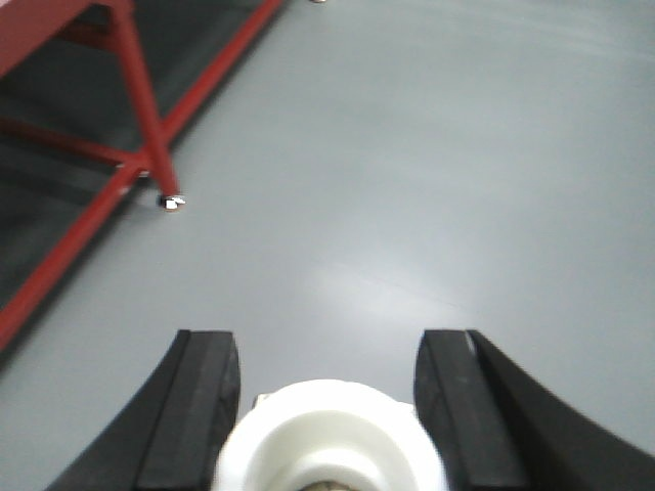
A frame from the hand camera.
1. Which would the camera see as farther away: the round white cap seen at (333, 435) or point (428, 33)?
point (428, 33)
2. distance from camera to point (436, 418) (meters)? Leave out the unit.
0.11
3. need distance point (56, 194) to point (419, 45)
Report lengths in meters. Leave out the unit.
1.54
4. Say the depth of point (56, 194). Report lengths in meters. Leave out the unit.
1.55
